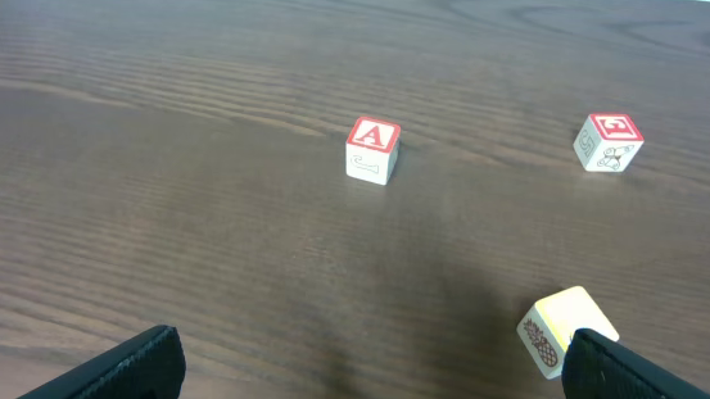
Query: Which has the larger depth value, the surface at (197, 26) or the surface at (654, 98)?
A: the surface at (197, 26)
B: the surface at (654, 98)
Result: A
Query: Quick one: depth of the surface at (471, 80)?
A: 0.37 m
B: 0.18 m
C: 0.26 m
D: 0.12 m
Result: A
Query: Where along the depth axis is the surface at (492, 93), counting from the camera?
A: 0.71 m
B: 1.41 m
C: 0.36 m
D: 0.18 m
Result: C
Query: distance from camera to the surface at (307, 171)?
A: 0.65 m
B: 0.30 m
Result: B
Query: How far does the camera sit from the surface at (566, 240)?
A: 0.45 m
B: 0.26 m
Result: B
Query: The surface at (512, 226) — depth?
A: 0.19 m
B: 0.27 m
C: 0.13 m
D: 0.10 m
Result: B
